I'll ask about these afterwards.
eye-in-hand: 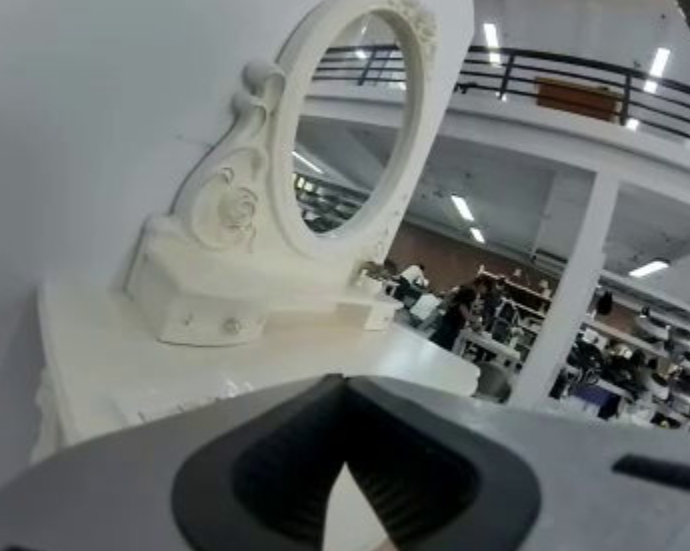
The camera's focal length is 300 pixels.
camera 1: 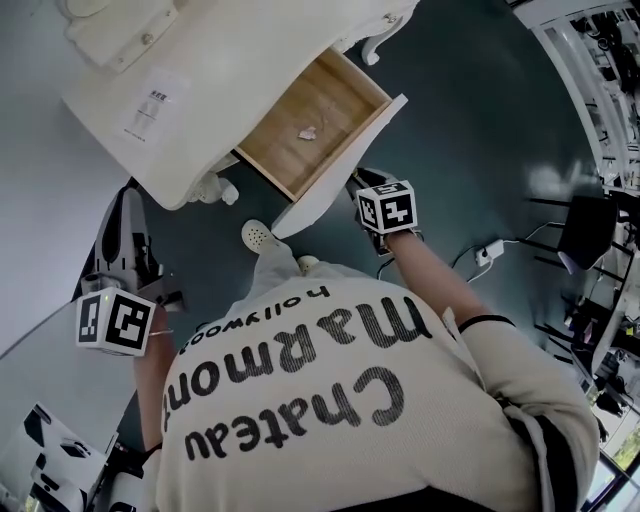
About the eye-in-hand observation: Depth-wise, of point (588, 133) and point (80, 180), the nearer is point (80, 180).
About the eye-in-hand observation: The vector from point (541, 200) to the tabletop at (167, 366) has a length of 446 centimeters.
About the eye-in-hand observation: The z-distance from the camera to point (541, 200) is 356 centimeters.
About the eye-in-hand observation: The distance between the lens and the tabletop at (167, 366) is 32 centimeters.
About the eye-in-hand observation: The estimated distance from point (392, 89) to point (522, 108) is 256 centimeters.
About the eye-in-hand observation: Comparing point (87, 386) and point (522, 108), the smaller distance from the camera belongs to point (87, 386).
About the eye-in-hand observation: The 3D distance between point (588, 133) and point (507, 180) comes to 149 centimeters.
